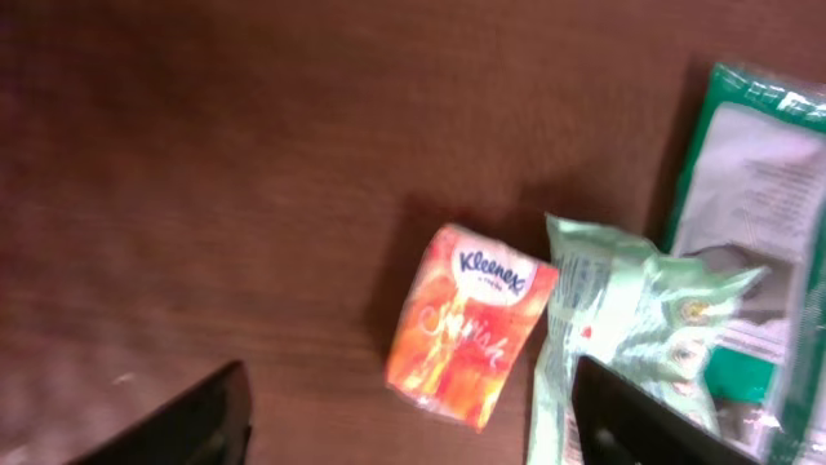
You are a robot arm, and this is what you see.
Compute the position of the light green packet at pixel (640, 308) relative to the camera in centimetres. Axis convention: x forward, y right, z down. (16.8, 9.1, 3.0)
How is the orange Kleenex pack positioned relative to the camera? Give its x, y, z in centimetres, where the axes are x forward, y right, z down. (17.7, 2.9, 2.2)
